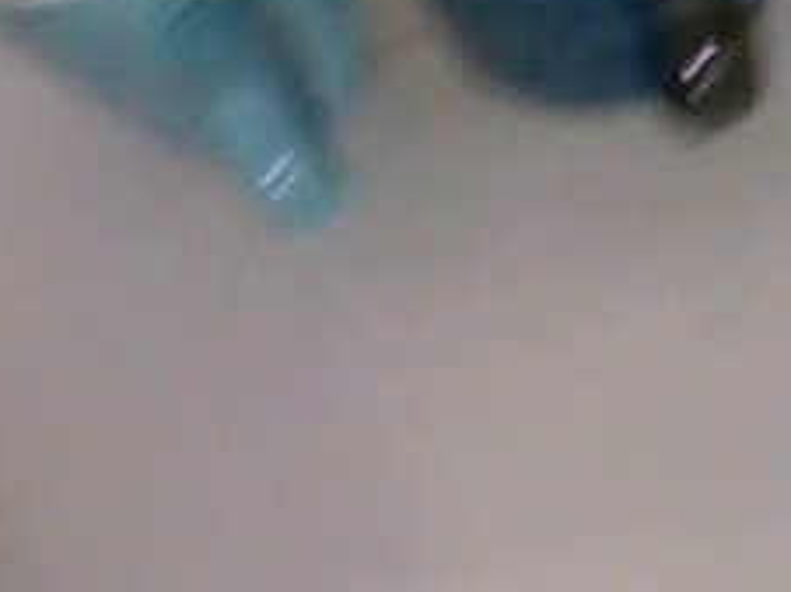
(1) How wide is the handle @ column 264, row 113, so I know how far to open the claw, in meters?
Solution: 0.020 meters.
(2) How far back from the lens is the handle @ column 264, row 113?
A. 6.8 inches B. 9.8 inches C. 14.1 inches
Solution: B
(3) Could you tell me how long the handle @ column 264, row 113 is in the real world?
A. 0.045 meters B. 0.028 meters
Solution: A
